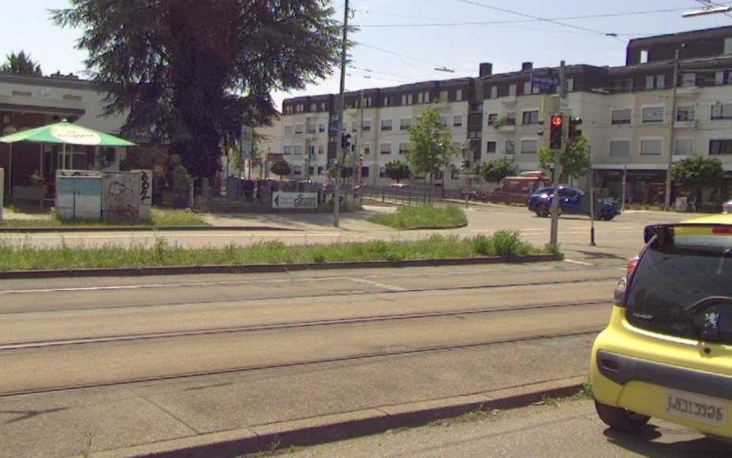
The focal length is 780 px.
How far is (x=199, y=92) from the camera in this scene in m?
37.0

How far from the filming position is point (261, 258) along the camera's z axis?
12.6 m

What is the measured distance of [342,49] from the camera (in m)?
41.2

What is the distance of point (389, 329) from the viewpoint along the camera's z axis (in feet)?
26.4

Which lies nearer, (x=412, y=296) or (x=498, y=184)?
(x=412, y=296)

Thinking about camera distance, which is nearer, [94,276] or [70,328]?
[70,328]

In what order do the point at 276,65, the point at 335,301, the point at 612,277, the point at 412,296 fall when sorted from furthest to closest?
the point at 276,65 → the point at 412,296 → the point at 335,301 → the point at 612,277

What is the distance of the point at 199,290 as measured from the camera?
9680 millimetres

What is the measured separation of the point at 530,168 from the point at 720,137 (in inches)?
692

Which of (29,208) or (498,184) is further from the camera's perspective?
(498,184)

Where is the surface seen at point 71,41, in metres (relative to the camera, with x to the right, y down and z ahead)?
(-14.49, -8.87, 36.68)

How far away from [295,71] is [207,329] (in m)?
32.0

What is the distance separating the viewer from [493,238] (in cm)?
1651

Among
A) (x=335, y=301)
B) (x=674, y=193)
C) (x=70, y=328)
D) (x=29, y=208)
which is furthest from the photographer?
(x=674, y=193)

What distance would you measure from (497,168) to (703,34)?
20.6 meters

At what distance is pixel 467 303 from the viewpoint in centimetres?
1009

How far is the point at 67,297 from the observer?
8.63m

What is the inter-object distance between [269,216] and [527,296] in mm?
16391

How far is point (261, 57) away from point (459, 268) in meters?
23.8

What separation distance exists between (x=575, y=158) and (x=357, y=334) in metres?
60.6

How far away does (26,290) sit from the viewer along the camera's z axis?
8741 mm

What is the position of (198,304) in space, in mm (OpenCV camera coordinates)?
(-1880, 819, 8566)

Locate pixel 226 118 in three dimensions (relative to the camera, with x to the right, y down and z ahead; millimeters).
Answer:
(-6920, -5238, 37855)
